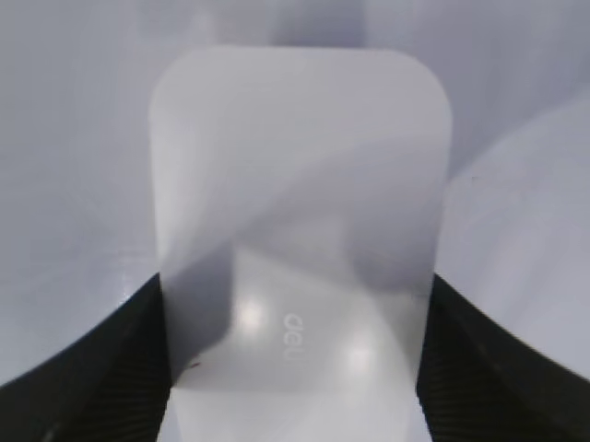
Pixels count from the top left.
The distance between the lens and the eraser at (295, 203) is 4 inches.
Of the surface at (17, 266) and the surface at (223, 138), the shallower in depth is the surface at (223, 138).
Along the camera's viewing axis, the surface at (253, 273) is 4 inches out.
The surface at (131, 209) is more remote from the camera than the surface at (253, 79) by 3 inches.
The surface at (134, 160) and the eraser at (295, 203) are 3 inches apart.
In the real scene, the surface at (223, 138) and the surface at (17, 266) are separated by 5 inches, point to point.
